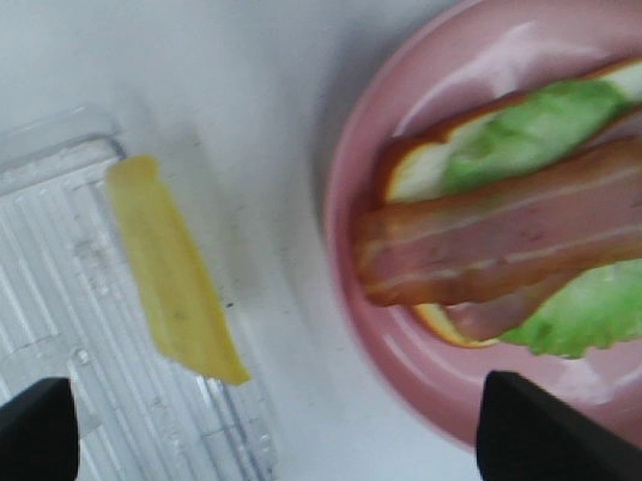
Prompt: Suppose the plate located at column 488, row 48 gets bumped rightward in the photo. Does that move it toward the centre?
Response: No

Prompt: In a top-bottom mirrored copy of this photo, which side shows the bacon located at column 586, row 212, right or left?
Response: Right

